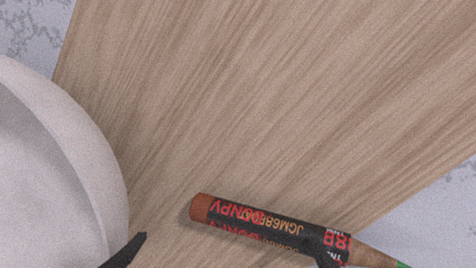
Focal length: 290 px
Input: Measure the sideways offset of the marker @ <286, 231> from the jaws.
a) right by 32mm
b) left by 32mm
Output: a)
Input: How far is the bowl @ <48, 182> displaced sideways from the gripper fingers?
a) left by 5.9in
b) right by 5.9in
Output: a)
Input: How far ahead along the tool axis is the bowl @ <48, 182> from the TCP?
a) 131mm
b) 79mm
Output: b)
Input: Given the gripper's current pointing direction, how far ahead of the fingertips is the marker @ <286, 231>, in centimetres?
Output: 0.6cm
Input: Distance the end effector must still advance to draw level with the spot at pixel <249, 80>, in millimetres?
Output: 12mm
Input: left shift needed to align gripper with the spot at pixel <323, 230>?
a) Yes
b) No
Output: b)
